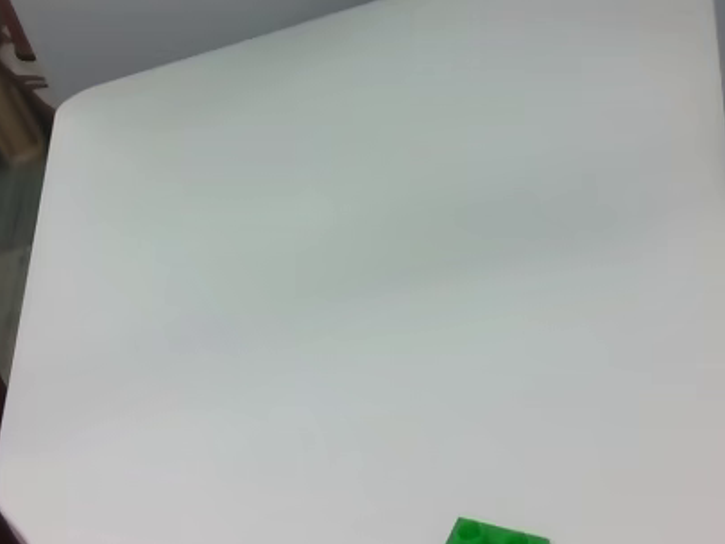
Question: What's the depth of the spot at (593, 315) in this frame?
Answer: Approx. 43.3 cm

Question: From where this photo was taken, how far away is the spot at (360, 321)?
Answer: Approx. 46.5 cm

Question: please estimate depth for the spot at (258, 135)
Answer: Approx. 62.9 cm

Question: Distance of the spot at (317, 385) relative to the spot at (593, 315)?
Answer: Approx. 11.2 cm

Question: i need the depth for the spot at (657, 527)
Answer: Approx. 34.8 cm

